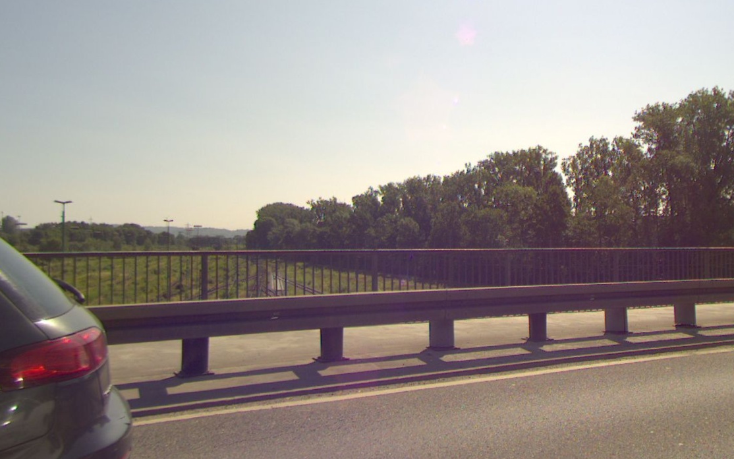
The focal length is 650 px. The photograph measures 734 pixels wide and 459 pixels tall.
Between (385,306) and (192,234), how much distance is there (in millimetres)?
4018

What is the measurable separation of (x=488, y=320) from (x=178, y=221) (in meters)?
6.73

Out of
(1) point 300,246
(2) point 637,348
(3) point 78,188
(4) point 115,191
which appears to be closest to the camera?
(3) point 78,188

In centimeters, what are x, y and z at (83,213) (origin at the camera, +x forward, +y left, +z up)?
(257, 108, 6)

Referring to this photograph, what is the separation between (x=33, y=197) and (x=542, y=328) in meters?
6.56

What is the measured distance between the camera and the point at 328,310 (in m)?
6.26

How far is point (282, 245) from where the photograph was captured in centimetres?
914

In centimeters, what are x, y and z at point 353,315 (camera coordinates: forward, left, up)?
(637, 12, -81)

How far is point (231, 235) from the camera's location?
282 cm

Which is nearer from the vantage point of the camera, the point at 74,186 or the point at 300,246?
the point at 74,186

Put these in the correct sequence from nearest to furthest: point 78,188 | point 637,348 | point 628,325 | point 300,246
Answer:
point 78,188
point 637,348
point 628,325
point 300,246

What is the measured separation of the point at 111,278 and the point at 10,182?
523 millimetres

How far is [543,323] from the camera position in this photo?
27.9 ft

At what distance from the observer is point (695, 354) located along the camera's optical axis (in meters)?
7.02

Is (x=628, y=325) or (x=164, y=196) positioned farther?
(x=628, y=325)

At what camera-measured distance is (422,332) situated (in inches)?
309

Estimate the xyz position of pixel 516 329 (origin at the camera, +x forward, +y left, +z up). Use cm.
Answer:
(790, -185, -118)

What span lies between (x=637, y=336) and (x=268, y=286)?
6.15m

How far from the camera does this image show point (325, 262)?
9.48 metres

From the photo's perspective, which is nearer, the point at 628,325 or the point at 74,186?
the point at 74,186

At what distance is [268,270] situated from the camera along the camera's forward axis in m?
2.79

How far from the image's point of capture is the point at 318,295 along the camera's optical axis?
6.19 metres

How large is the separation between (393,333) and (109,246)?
5.33 metres
